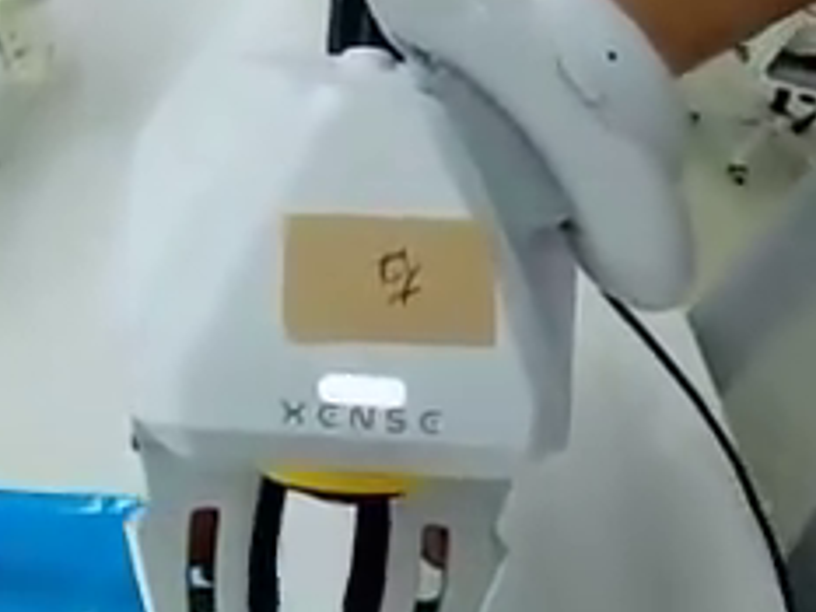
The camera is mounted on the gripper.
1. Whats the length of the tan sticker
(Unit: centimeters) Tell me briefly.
Roughly 2.5 cm.
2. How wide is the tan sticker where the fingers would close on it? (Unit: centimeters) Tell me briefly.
About 1.5 cm.
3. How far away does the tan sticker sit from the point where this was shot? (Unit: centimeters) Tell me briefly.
It's roughly 8.7 cm from the lens.
